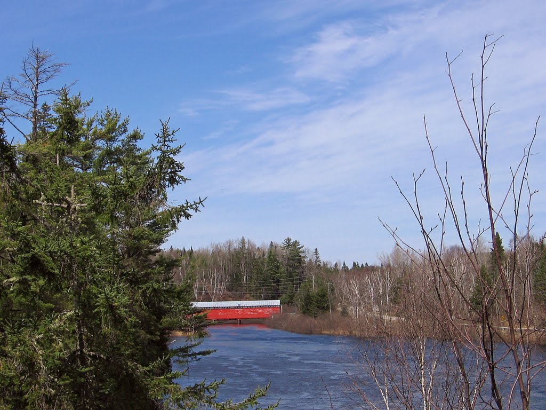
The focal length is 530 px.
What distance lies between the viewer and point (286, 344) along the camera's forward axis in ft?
120

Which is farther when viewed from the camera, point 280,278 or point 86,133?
point 280,278

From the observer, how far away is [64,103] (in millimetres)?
8359

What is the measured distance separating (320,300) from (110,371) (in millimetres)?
40804

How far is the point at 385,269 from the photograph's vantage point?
691 inches

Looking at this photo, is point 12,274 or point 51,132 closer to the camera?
point 12,274

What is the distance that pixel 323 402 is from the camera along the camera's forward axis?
60.4 feet

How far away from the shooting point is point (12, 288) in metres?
7.01

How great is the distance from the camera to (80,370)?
7125 mm

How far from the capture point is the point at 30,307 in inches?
310

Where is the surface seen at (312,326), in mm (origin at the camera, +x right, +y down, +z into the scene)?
(3363, 10409, 45375)

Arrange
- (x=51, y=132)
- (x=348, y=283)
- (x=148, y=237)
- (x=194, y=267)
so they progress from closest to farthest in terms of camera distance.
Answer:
(x=51, y=132) → (x=148, y=237) → (x=194, y=267) → (x=348, y=283)

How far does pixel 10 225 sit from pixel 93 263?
4.22 feet

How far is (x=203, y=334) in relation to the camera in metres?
16.9

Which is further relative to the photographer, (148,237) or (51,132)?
(148,237)

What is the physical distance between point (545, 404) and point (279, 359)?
49.3 feet

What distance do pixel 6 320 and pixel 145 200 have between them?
8.48 feet

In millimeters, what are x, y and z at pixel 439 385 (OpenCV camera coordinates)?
(3438, 3736, 10945)

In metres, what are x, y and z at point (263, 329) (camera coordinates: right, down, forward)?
(-0.96, 12.13, 51.53)

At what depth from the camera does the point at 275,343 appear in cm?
3800

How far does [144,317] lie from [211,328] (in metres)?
42.9

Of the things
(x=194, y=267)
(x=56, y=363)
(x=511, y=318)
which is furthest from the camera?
(x=194, y=267)

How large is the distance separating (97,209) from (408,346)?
196 inches
